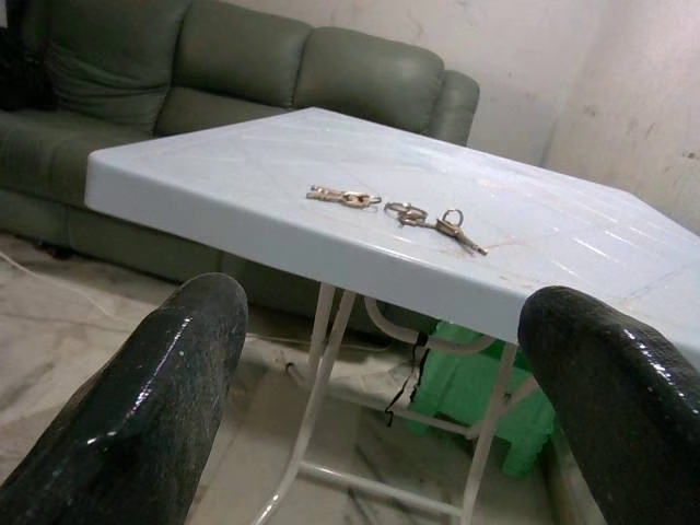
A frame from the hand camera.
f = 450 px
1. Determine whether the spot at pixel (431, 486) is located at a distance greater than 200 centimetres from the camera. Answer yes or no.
No
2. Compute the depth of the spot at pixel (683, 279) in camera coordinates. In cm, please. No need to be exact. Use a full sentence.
The image puts the spot at pixel (683, 279) at a depth of 46 centimetres.
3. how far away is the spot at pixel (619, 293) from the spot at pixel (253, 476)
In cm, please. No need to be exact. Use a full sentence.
In the real scene, the spot at pixel (253, 476) and the spot at pixel (619, 293) are separated by 82 centimetres, point to point.
